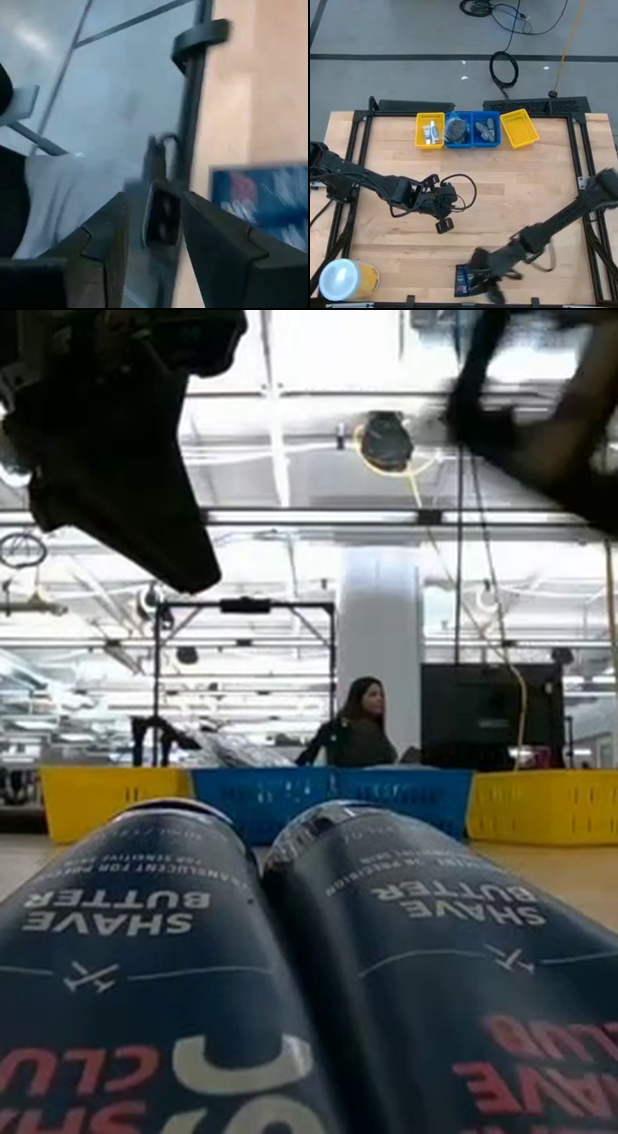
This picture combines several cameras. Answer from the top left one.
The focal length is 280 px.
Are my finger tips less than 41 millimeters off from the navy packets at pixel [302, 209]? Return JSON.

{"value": false}

